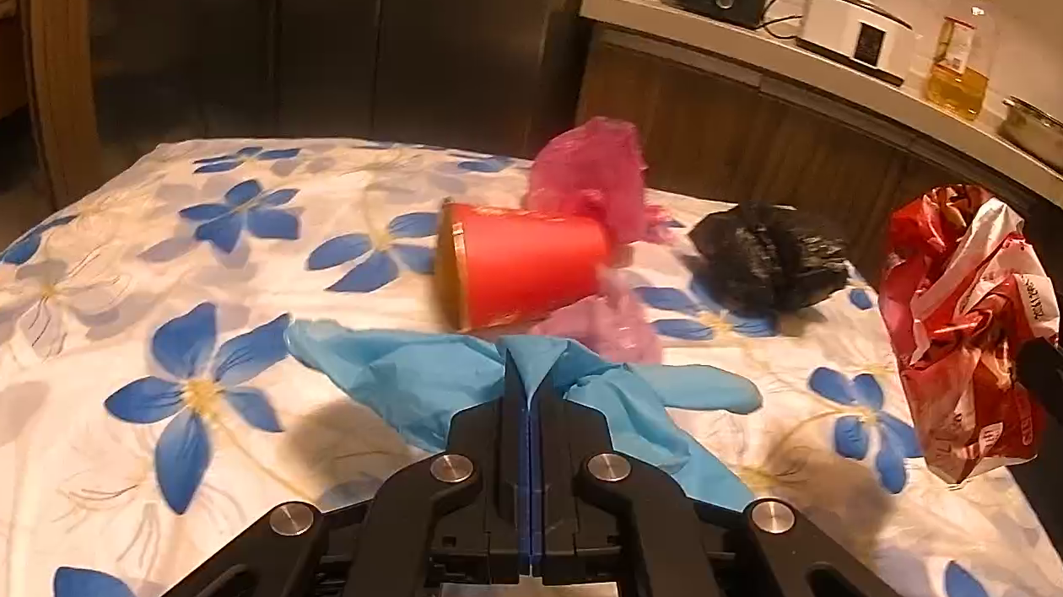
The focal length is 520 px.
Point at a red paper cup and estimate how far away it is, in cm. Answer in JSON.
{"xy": [505, 267], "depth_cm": 25.2}
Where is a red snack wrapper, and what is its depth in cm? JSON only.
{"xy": [964, 290], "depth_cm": 12.8}
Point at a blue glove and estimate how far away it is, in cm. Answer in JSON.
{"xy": [416, 381], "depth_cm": 13.4}
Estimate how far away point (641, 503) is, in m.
0.069
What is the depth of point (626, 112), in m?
0.939
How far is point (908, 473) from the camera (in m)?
0.216
